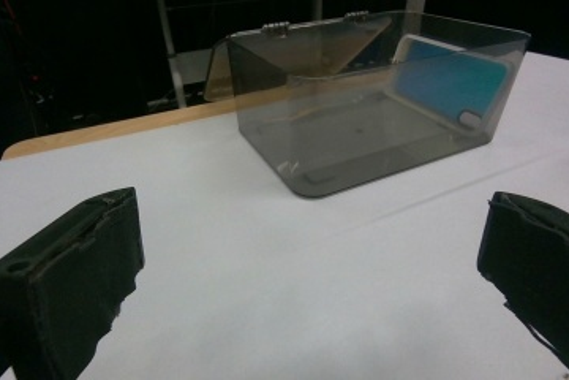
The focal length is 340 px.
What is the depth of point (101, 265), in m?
0.072
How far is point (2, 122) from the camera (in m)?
1.206
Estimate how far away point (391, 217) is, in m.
0.253
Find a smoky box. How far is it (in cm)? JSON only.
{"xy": [370, 95], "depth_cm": 24.1}
